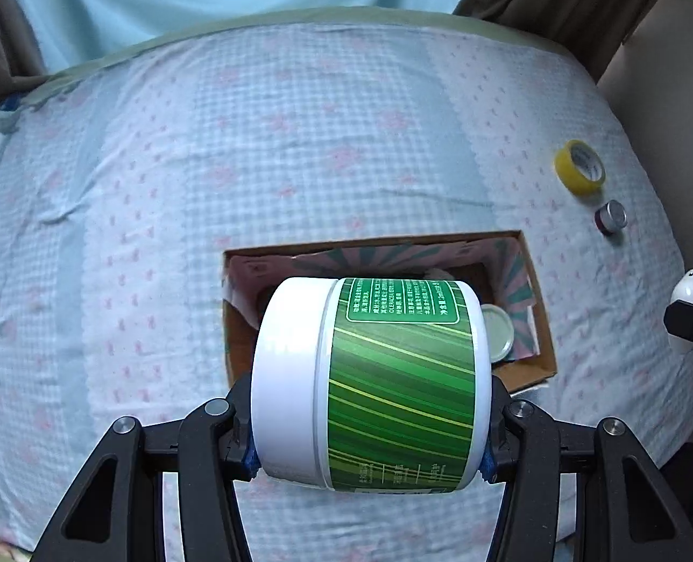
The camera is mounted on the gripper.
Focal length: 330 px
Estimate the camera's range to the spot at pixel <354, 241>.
29.6 cm

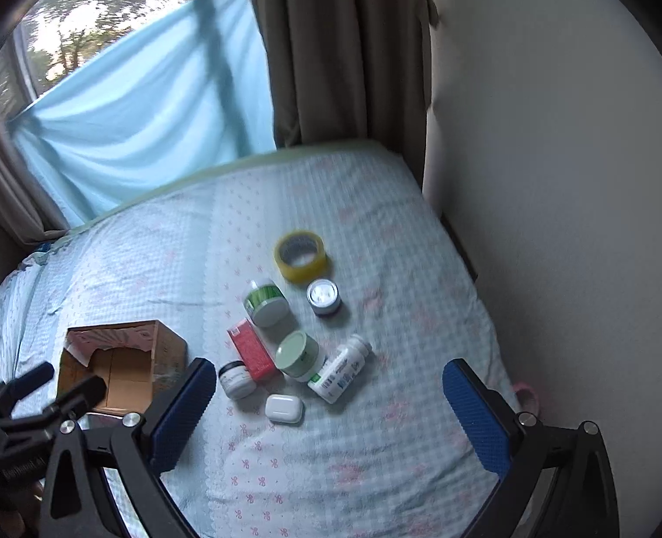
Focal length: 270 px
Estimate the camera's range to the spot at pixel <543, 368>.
38.7 cm

